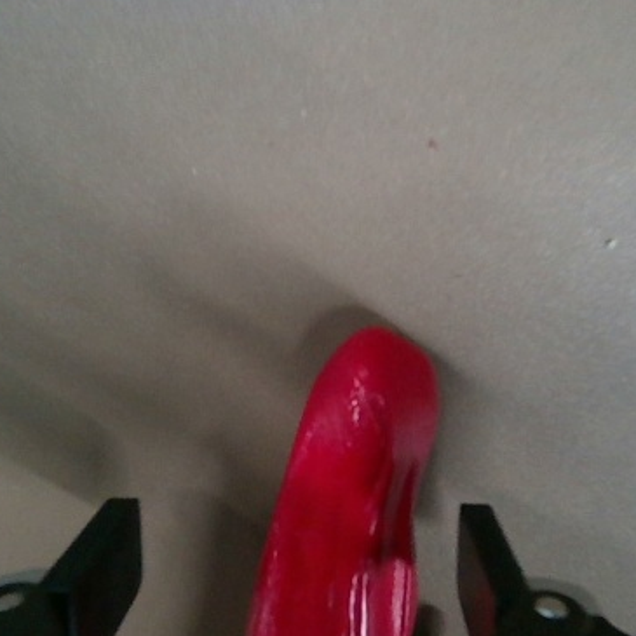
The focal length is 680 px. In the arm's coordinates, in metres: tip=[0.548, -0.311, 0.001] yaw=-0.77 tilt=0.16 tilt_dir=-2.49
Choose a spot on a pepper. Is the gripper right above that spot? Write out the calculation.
Pepper: pixel (333, 605)
Going straight down, the gripper lands at: (299, 553)
Gap right in the image ≈ 0.009 m
Gap up in the image ≈ 0.010 m, after correcting for the viewing angle (in raw pixels, the point is below the landing spot)
Image right, in the arm's axes = (cos(yaw), sin(yaw)) = (cos(-0.77), sin(-0.77)) = (0.718, -0.696)
Image up, in the arm's axes = (-sin(yaw), cos(yaw)) = (0.696, 0.718)
Move = gap right × image right + gap up × image up = 0.009 × (0.718, -0.696) + 0.010 × (0.696, 0.718) = (0.013, 0.001) m
New position = tip + move = (0.548, -0.311) + (0.013, 0.001) = (0.561, -0.310) m
Distance to move = √(0.013² + 0.001²) = 0.013 m
Lined up (within 0.02 m)? 0.013 < 0.02, so yes
